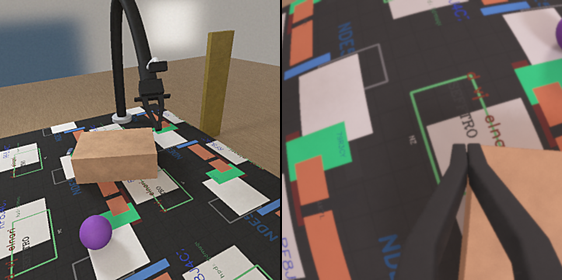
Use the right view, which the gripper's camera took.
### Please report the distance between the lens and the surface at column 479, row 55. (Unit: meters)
Close to 0.332 m.

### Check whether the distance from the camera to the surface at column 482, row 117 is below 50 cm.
Yes.

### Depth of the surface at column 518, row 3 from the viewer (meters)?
Looks like 0.358 m.

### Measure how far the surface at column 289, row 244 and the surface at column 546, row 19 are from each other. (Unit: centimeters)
Approximately 51.3 cm.

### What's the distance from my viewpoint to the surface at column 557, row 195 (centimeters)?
The depth is 18.3 cm.

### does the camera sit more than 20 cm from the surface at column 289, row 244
Yes.

